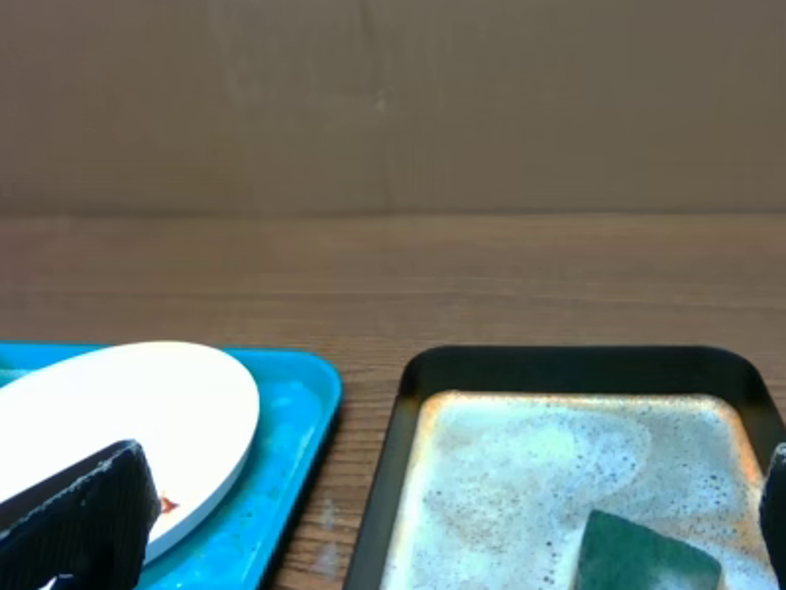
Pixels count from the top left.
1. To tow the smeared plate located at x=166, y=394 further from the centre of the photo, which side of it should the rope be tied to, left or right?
left
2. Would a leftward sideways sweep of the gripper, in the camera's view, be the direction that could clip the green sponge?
no
